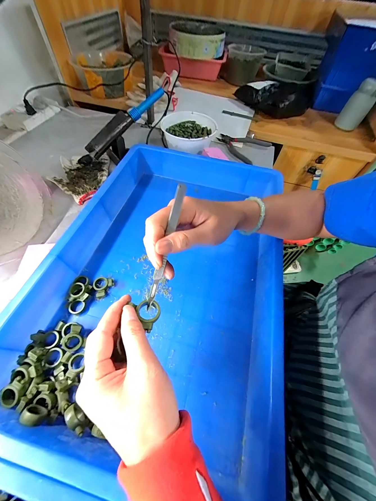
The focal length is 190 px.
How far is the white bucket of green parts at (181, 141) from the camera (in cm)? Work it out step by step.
Edges: (160, 128), (217, 128)
Actual size ~ 18.0 cm
Apparent size = 217 - 160 = 57 px
Depth = focal length * actual size / apparent size = 190 * 18.0 / 57 = 60.0 cm
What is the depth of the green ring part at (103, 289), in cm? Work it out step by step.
Edges: (92, 284), (114, 284)
Actual size ~ 4.1 cm
Apparent size = 114 - 92 = 22 px
Depth = focal length * actual size / apparent size = 190 * 4.1 / 22 = 35.4 cm
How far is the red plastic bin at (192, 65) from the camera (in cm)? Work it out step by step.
Edges: (158, 52), (226, 59)
Actual size ~ 33.1 cm
Apparent size = sqrt((226 - 158)**2 + (59 - 52)**2) = 68 px
Depth = focal length * actual size / apparent size = 190 * 33.1 / 68 = 92.5 cm
